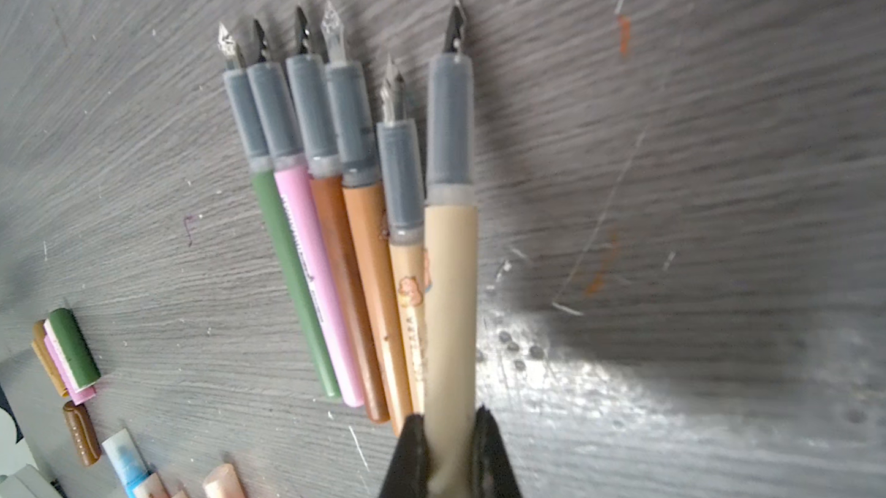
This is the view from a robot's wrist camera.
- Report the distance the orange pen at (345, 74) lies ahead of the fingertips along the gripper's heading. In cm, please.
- 5.0 cm
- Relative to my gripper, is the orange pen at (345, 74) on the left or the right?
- Left
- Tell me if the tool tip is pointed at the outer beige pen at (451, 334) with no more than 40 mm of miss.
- Yes
